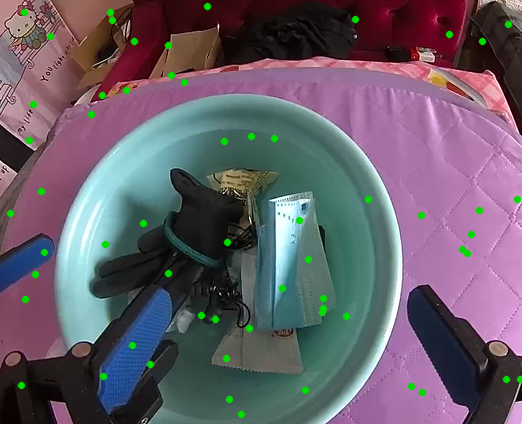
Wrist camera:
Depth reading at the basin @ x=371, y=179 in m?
0.170 m

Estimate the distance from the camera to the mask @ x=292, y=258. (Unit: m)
0.189 m

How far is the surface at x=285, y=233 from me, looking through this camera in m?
0.180 m

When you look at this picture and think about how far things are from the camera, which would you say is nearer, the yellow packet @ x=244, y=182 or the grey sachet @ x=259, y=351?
The grey sachet

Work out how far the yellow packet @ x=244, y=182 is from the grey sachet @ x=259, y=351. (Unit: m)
0.144 m

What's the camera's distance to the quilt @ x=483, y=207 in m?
0.221 m

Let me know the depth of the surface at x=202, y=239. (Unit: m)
0.206 m

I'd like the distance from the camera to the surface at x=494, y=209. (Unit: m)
0.215 m

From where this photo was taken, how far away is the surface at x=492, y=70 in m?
0.726 m

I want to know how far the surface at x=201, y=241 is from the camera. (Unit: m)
0.206 m

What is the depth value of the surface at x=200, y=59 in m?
0.868 m

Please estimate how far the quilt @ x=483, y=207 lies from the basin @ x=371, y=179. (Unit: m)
0.157 m

